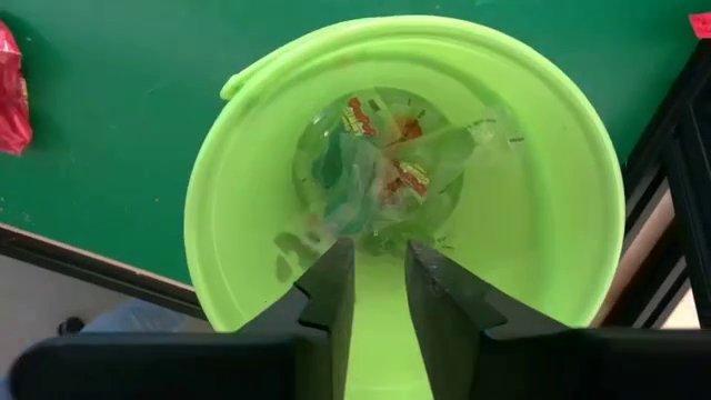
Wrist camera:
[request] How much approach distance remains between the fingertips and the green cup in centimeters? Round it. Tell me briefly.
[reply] Around 5cm forward.
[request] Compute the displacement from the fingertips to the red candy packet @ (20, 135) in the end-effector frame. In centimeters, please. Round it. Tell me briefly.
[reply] Should be 21cm to the left, 2cm up and 11cm forward.
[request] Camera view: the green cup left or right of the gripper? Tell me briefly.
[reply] Looks like right.
